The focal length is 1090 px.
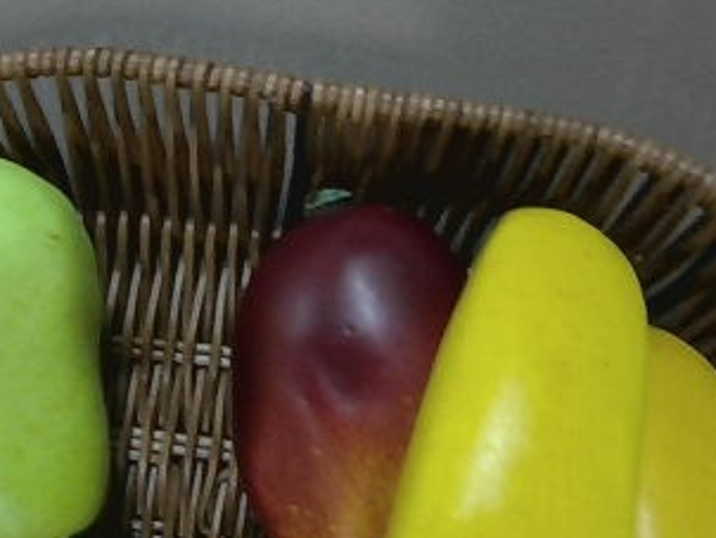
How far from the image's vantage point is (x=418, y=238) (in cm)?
21.8

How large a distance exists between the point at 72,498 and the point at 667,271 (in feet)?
0.46

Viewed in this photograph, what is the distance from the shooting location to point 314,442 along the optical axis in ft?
0.68

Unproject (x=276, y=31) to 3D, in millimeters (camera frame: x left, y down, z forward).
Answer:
(21, -61, 278)

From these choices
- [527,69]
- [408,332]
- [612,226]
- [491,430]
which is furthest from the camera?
[527,69]

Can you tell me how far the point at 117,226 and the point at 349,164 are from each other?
0.06 meters

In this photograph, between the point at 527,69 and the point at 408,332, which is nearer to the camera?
the point at 408,332

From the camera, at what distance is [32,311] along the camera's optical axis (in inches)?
8.55

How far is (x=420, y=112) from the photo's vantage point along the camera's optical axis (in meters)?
0.23

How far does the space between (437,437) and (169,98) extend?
11.0cm

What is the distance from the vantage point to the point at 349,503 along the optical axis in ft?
0.67

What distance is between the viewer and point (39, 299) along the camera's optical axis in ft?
0.72

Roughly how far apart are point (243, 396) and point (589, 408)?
0.08 m

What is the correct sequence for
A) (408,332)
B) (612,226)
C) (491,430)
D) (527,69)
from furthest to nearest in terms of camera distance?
1. (527,69)
2. (612,226)
3. (408,332)
4. (491,430)

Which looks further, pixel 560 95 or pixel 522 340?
pixel 560 95

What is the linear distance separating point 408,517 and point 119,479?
12.7cm

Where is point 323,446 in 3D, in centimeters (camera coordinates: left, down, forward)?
(0.6, 3.3, 20.7)

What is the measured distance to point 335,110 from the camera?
23.0 cm

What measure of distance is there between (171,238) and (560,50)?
0.361 feet

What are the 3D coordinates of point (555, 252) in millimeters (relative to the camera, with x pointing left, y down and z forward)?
(-33, -3, 183)

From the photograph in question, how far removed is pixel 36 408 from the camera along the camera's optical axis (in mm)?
219

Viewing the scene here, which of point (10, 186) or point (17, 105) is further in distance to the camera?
point (17, 105)

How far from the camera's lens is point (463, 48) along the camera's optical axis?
0.28m
